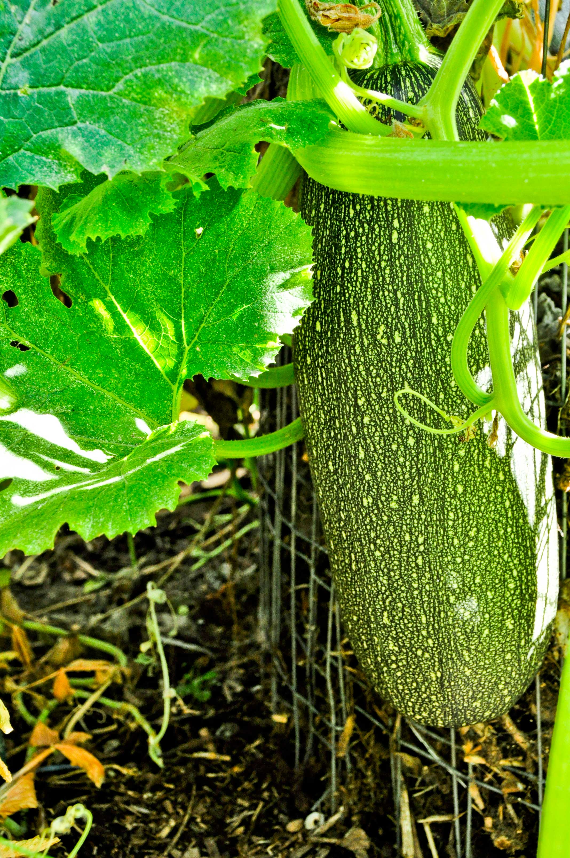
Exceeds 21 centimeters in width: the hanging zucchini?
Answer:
no
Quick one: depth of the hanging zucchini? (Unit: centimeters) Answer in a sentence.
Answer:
The distance from the camera to the hanging zucchini is 60.9 centimeters.
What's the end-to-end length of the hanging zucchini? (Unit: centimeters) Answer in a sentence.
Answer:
The true length of the hanging zucchini, not its pixel size, is 34.0 centimeters.
